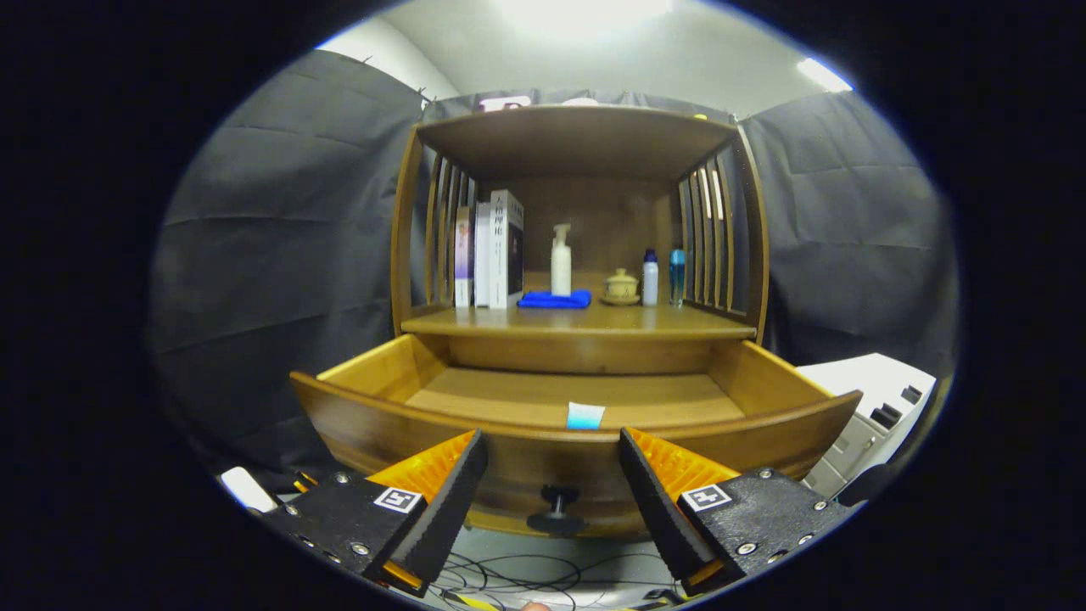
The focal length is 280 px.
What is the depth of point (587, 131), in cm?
38.4
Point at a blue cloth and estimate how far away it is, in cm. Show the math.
Position in the image: (537, 299)
Opposite edges: (521, 299), (590, 299)
Apparent span = 590 - 521 = 69 px
Physical span ≈ 14.1 cm
Depth = focal length * physical span / apparent span = 280 * 14.1 / 69 = 57.2 cm
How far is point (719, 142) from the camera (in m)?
0.338
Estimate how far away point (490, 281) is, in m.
0.536
